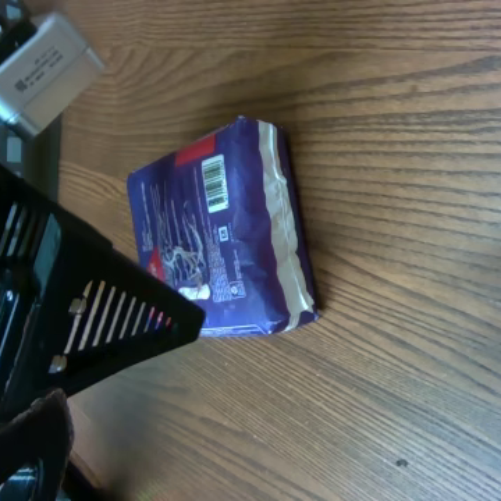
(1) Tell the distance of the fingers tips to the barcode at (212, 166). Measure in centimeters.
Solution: 19.9 centimeters
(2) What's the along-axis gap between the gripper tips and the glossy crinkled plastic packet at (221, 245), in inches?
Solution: 6.8 inches
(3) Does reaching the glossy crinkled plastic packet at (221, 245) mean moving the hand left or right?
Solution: Left
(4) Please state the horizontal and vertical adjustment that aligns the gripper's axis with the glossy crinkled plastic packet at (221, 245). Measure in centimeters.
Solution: Left by 4.0 centimeters; down by 3.9 centimeters
